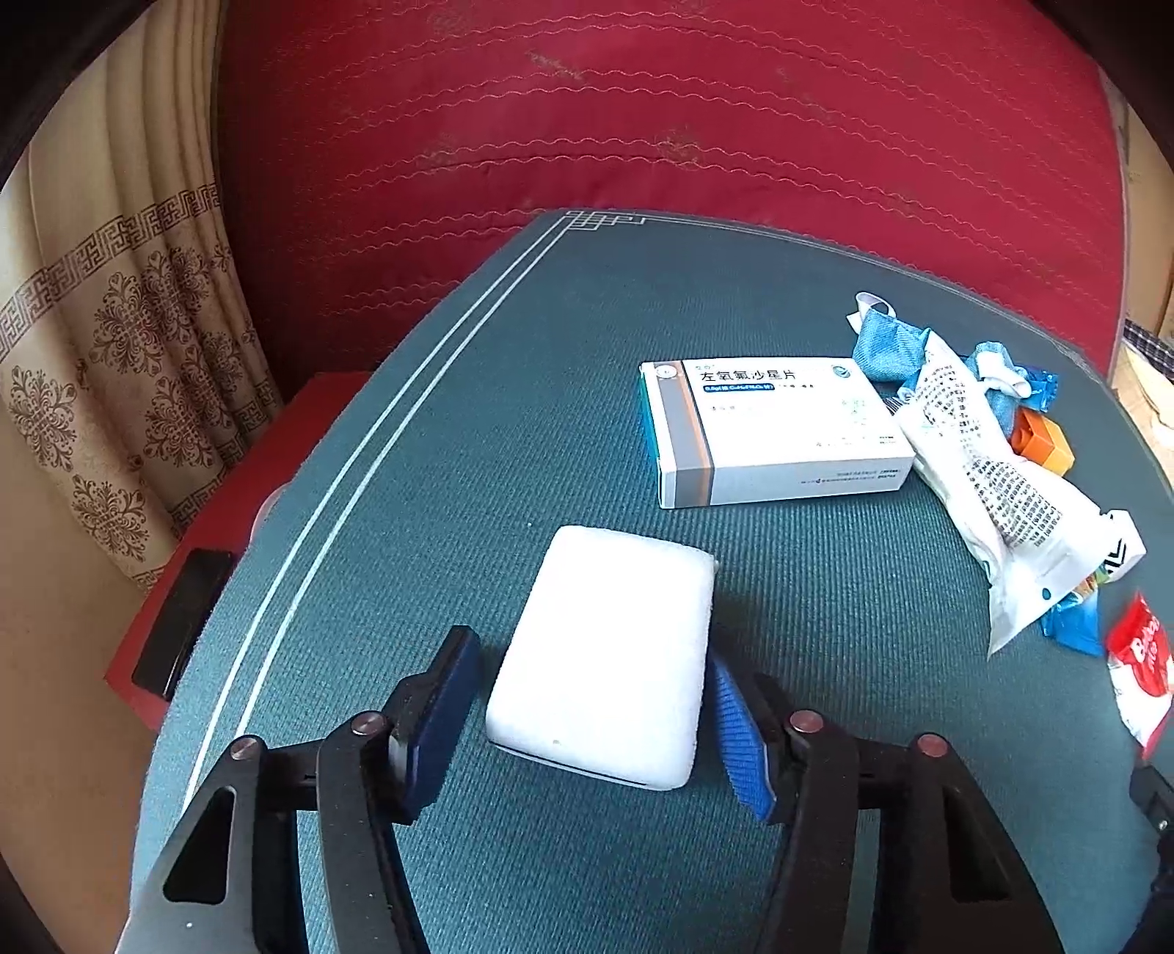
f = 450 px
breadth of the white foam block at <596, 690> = 4.4 cm
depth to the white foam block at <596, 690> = 9.2 cm
